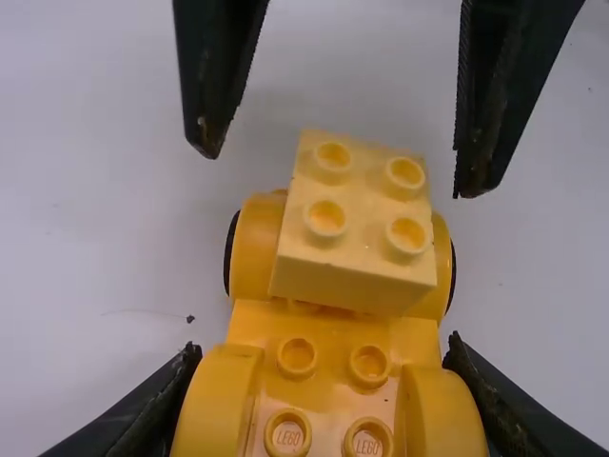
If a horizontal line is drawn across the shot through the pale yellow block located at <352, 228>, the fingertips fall below it.
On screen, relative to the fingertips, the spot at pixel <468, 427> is lower.
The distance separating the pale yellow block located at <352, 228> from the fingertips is 4.0 centimetres.
